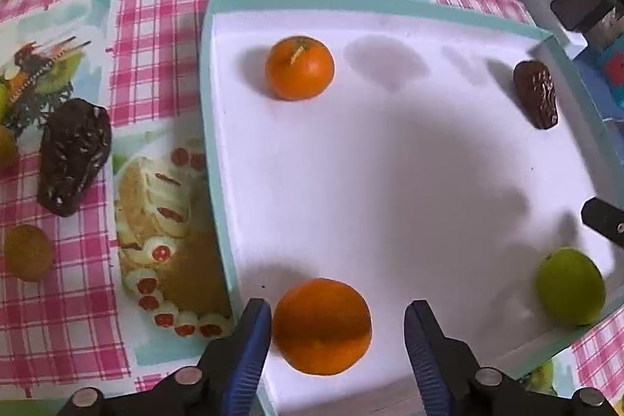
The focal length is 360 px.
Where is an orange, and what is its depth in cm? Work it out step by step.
Position in the image: (320, 319)
Edges: (280, 350), (366, 303)
Apparent span = sqrt((366 - 280)**2 + (350 - 303)**2) = 98 px
Physical span ~ 3.8 cm
Distance = focal length * physical span / apparent span = 360 * 3.8 / 98 = 14.0 cm
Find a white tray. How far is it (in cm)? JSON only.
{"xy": [408, 184], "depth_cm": 19.5}
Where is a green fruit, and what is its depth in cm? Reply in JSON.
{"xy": [570, 285], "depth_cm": 16.8}
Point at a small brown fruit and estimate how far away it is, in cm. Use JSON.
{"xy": [27, 248], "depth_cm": 11.4}
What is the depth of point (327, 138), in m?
0.19
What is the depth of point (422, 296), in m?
0.18
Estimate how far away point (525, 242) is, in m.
0.20
